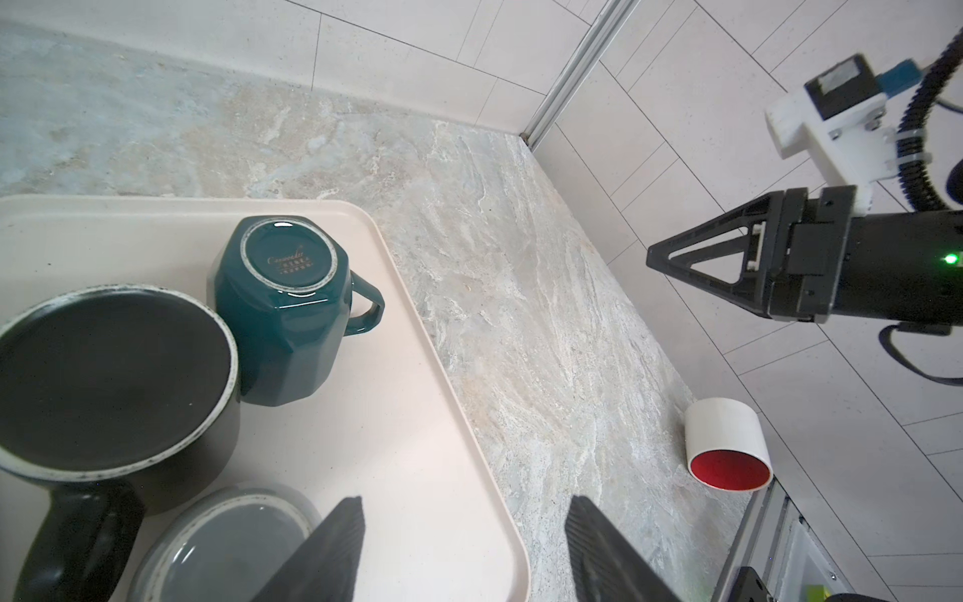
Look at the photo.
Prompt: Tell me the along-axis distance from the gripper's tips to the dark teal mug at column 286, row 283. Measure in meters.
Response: 0.096

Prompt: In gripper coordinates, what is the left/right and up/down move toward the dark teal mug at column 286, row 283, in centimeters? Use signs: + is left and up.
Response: (9.1, 2.5)

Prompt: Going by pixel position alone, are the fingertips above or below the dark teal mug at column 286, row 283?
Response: below

